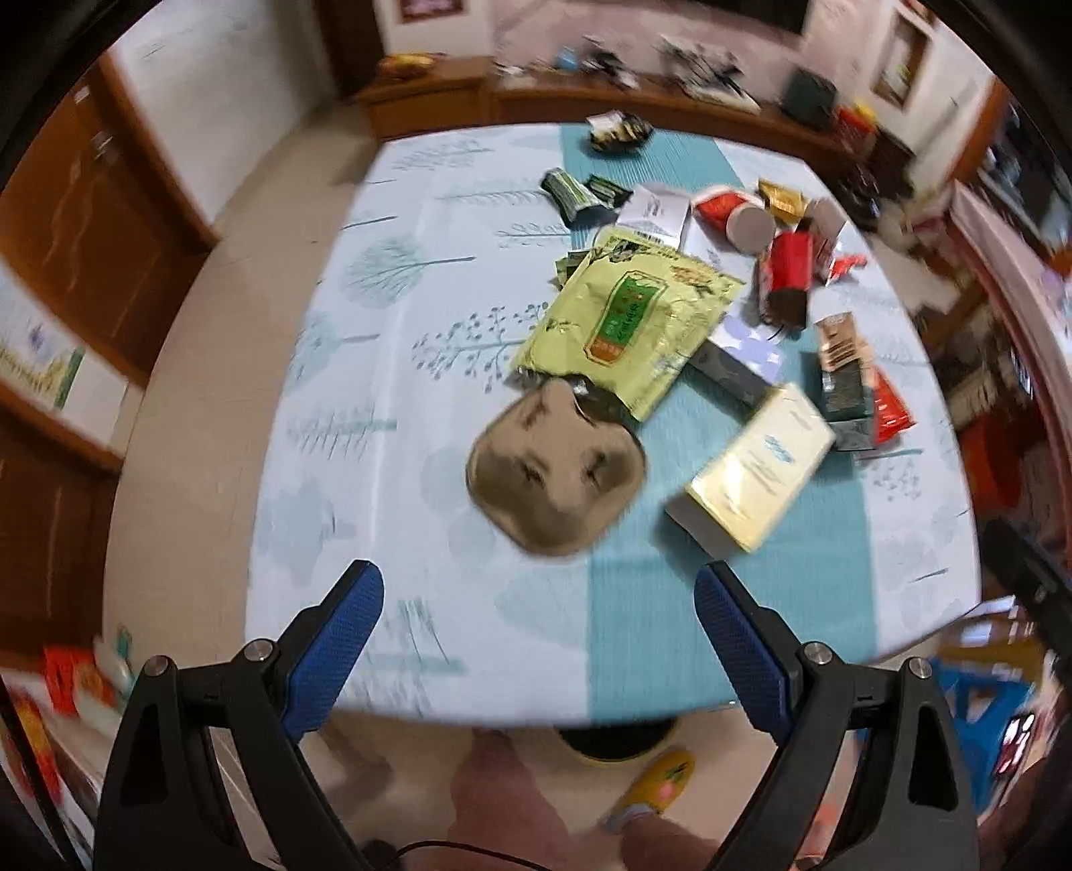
- A crop window starts centred on the image; to bring it closer to the cream box at (756, 482), should it slide left or right?
- right
- In a list sorted by decreasing x-coordinate, would an object exactly at the image centre come before or after the cream box at (756, 482)?
- after
- If the image is revealed gradually from the bottom up, which of the yellow-green pouch or the brown pulp cup carrier appears last?
- the yellow-green pouch
